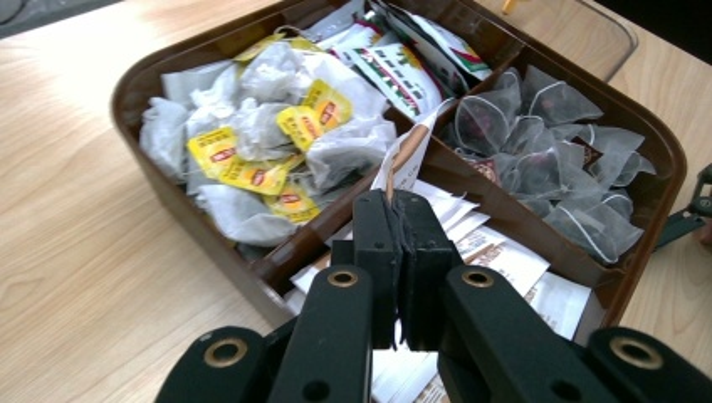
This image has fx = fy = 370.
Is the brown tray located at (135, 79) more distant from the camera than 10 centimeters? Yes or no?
yes
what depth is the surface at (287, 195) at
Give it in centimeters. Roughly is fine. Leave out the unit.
20
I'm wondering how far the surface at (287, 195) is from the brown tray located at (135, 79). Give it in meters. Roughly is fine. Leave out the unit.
0.10
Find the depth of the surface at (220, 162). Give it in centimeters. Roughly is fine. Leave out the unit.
20
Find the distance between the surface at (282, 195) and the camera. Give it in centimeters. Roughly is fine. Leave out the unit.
20
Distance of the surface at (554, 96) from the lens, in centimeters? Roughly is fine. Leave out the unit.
25
